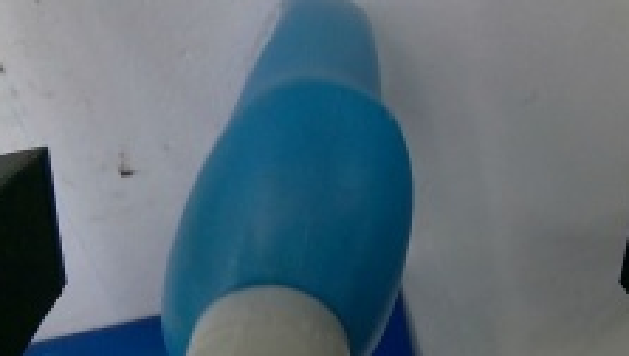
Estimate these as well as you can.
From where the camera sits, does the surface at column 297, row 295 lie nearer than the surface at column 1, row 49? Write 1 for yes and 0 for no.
1

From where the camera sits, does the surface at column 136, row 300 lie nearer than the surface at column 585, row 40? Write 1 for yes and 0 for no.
0

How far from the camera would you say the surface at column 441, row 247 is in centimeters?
32.1 cm

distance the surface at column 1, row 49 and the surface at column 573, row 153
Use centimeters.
27.6 cm

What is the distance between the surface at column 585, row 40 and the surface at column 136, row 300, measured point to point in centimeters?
26.2 cm

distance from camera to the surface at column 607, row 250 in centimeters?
32.1 cm

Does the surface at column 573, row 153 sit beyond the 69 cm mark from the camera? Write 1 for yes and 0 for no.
0

